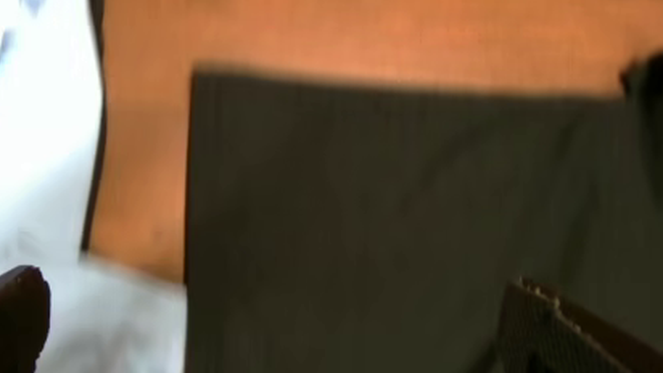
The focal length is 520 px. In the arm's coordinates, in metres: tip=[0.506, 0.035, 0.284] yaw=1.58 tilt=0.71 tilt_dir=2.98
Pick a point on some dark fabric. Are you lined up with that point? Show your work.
Dark fabric: at (383, 200)
Where the gripper would land if it went straight down: (219, 252)
Error right in the image: about 0.123 m
Error up in the image: about 0.039 m
Image right, in the arm's axes = (cos(yaw), sin(yaw)) = (cos(1.58), sin(1.58)) = (-0.009, 1.000)
Image up, in the arm's axes = (-sin(yaw), cos(yaw)) = (-1.000, -0.009)
Move = error right * image right + error up * image up = 0.123 * (-0.009, 1.000) + 0.039 * (-1.000, -0.009) = (-0.040, 0.123) m
New position = tip + move = (0.506, 0.035) + (-0.040, 0.123) = (0.466, 0.158) m
Distance to move = sqrt((-0.040)^2 + 0.123^2) = 0.129 m
Lined up (within 0.02 m)? 0.129 >= 0.02, so no
